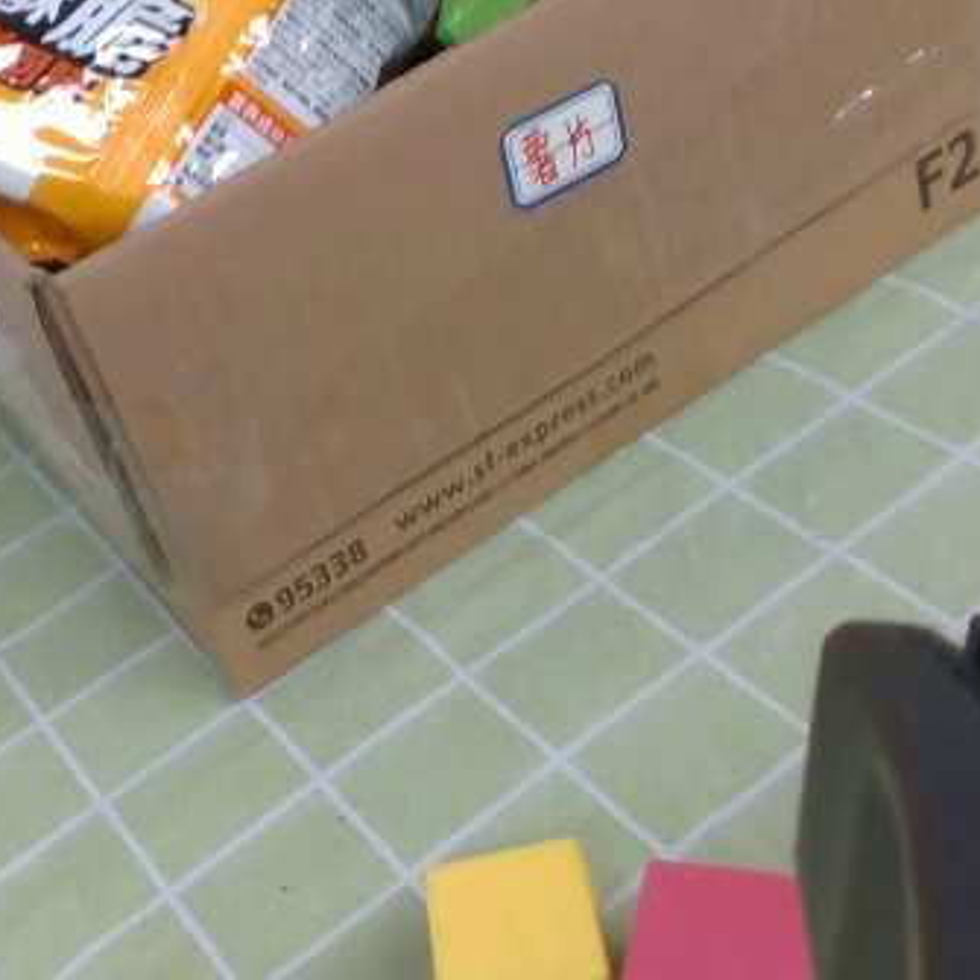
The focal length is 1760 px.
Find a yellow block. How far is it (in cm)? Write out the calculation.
Position in the image: (513, 914)
Edges: (432, 926), (598, 907)
Size in pixels = √((598 - 432)² + (926 - 907)²) = 167 px
Actual size ≈ 3.6 cm
Depth = focal length · actual size / size in pixels = 1760 · 3.6 / 167 = 37.9 cm
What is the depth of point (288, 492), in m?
0.476
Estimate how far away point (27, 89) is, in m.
0.445
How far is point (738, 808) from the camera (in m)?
0.431
